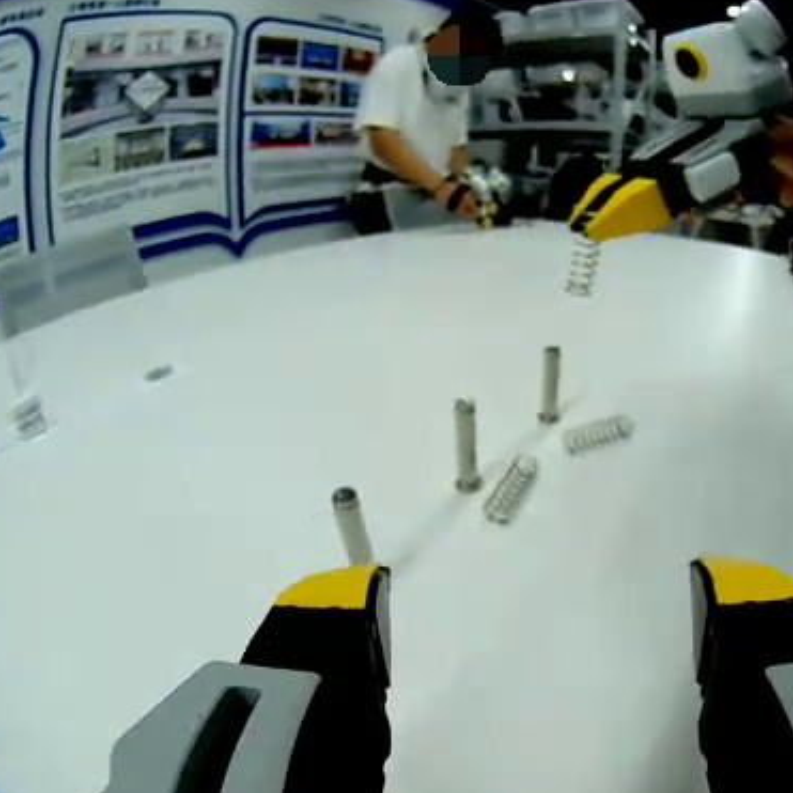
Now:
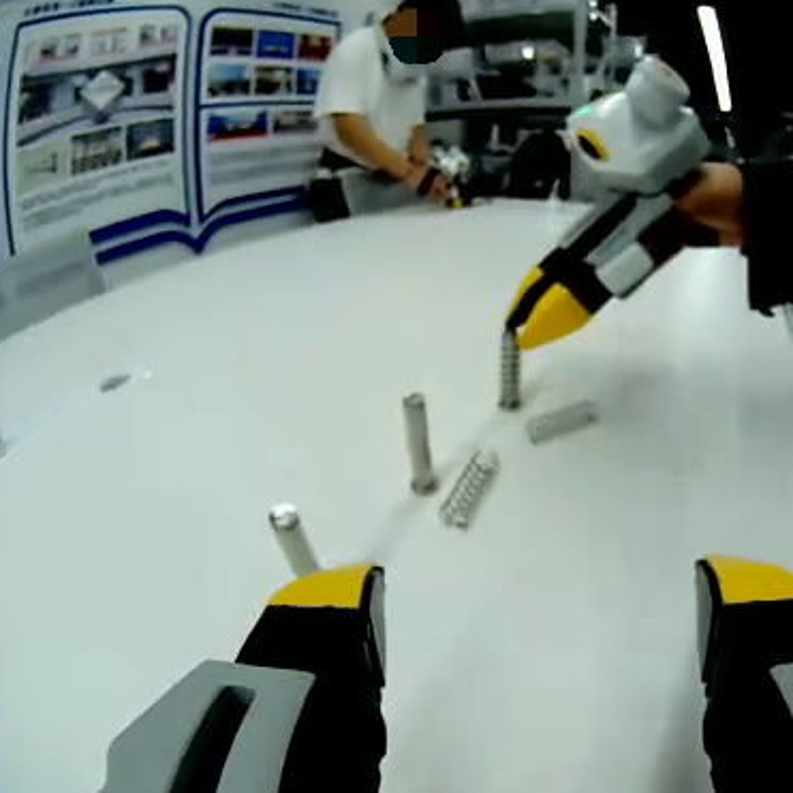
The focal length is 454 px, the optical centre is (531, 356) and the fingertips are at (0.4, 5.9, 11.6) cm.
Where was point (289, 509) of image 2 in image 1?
[350, 490]
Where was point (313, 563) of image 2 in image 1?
[365, 545]
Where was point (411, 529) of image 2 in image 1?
[453, 524]
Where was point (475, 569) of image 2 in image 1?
[508, 570]
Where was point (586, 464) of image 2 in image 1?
[617, 476]
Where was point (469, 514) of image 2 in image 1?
[510, 512]
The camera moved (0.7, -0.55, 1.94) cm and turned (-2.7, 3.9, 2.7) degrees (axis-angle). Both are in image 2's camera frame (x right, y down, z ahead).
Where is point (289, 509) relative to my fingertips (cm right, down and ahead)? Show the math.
Match in image 1: (350, 490)
Lens distortion: too large to triangulate
Depth ≈ 14.6 cm
Right of the camera ≈ -9.1 cm
Down from the camera ≈ 5.7 cm
Offset = (right, down, depth) - fingertips = (-9.1, 5.7, 14.6) - (0.4, 5.9, 11.6) = (-9.5, -0.2, 3.0) cm
Is that point where the fingertips would close? no
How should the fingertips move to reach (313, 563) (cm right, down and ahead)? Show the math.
Match in image 1: (365, 545)
Lens distortion: too large to triangulate
Depth ≈ 15.3 cm
Right of the camera ≈ -8.7 cm
Down from the camera ≈ 8.3 cm
Offset = (right, down, depth) - fingertips = (-8.7, 8.3, 15.3) - (0.4, 5.9, 11.6) = (-9.1, 2.4, 3.7) cm
Is that point where the fingertips would close? no
